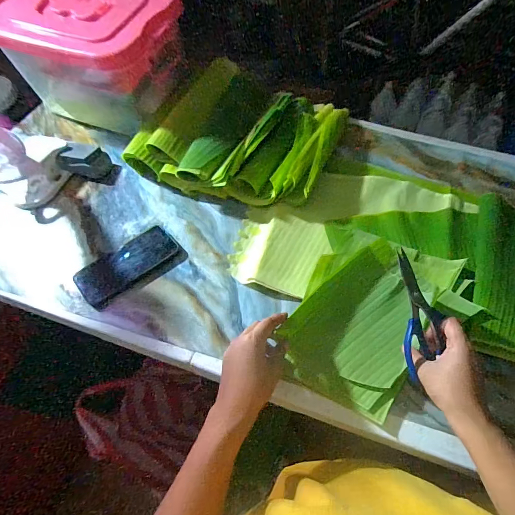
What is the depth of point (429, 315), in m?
0.420
